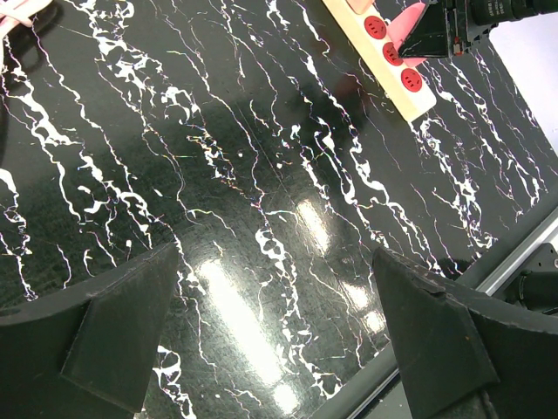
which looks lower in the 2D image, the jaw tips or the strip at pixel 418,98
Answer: The jaw tips
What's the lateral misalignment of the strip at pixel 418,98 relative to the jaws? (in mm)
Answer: Right 194 millimetres
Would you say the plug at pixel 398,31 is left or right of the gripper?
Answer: Right
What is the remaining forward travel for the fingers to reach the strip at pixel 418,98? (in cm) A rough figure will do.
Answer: 35 centimetres
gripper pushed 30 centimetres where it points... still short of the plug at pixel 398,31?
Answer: Yes
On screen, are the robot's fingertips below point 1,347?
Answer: No
